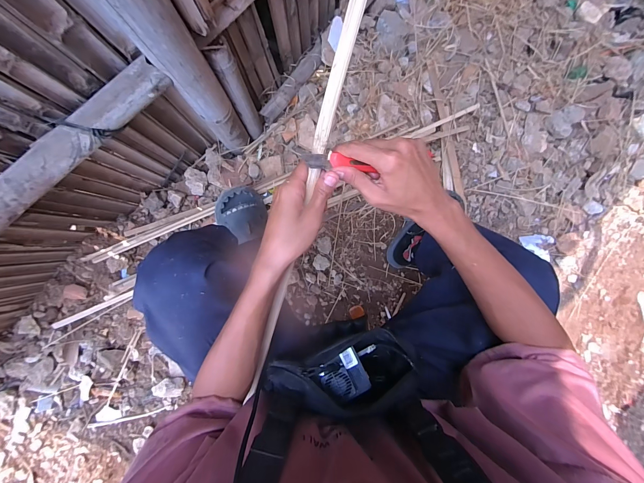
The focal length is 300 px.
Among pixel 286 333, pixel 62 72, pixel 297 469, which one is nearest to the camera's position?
pixel 297 469

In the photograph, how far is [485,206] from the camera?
972 millimetres

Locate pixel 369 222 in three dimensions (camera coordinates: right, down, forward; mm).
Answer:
(151, -60, 938)

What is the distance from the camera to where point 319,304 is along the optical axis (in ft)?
3.03

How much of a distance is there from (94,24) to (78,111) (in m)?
0.13

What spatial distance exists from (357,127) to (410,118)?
0.600ft

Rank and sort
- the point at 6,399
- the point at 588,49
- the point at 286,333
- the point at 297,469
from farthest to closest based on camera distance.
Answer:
the point at 588,49 → the point at 6,399 → the point at 286,333 → the point at 297,469

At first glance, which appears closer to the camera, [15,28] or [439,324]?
[15,28]

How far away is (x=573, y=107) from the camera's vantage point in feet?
3.07

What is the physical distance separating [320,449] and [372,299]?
634mm

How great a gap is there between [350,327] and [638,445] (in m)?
1.16

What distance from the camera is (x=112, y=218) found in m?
0.77

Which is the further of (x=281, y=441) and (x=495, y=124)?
(x=495, y=124)

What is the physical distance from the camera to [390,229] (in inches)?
37.21

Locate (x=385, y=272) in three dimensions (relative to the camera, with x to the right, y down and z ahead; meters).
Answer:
(0.204, 0.098, 0.952)

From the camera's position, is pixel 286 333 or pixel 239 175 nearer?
pixel 286 333

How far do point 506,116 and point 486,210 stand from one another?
295mm

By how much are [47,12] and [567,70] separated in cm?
126.1

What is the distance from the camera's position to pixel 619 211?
0.96 metres

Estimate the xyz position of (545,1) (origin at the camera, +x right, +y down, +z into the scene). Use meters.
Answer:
(0.675, -0.726, 0.896)

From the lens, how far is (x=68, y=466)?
0.84 metres

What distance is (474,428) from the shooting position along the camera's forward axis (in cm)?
35.0

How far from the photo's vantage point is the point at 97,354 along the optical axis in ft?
2.67
